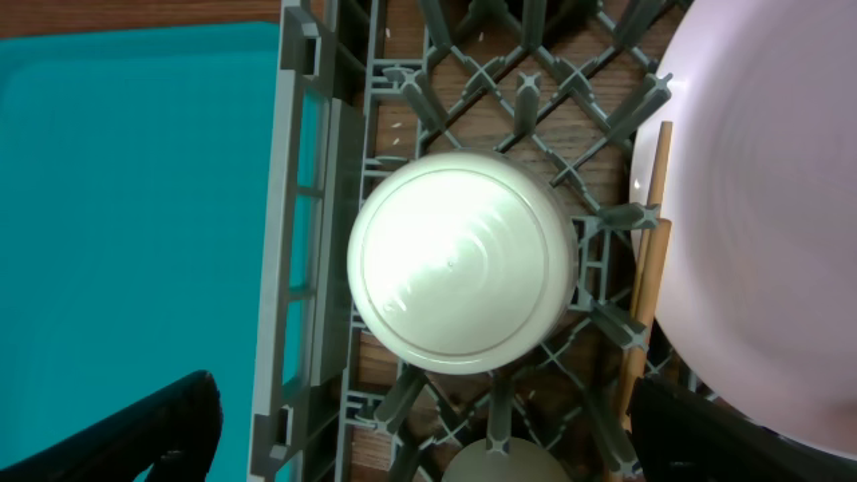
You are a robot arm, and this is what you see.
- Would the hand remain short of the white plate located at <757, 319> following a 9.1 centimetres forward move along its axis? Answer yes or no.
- Yes.
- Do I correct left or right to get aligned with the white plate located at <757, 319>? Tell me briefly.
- Looks like right.
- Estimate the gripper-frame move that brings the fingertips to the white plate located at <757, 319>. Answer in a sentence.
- The gripper should go 17.2 centimetres to the right, 5.9 centimetres down and 11.5 centimetres forward.
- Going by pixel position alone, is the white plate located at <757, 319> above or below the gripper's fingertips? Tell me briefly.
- The white plate located at <757, 319> appears above the gripper's fingertips in the image.
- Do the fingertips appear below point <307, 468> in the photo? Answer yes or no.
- No.
